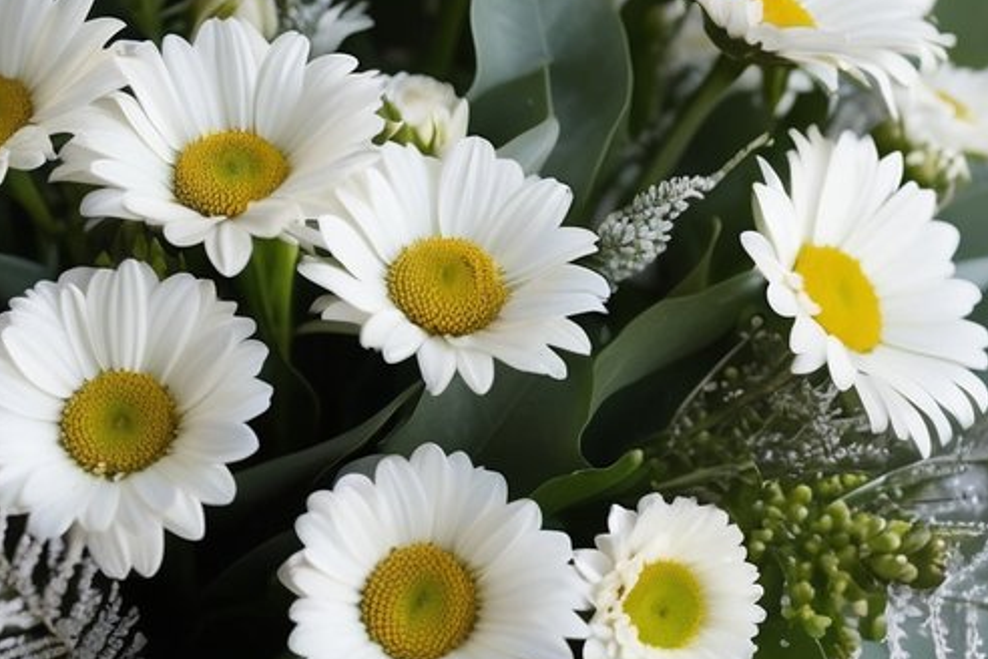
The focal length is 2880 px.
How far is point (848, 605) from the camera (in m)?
0.456
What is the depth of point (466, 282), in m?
0.450
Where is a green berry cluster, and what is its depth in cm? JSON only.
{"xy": [836, 557], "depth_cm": 45.0}
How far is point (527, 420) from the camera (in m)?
0.471
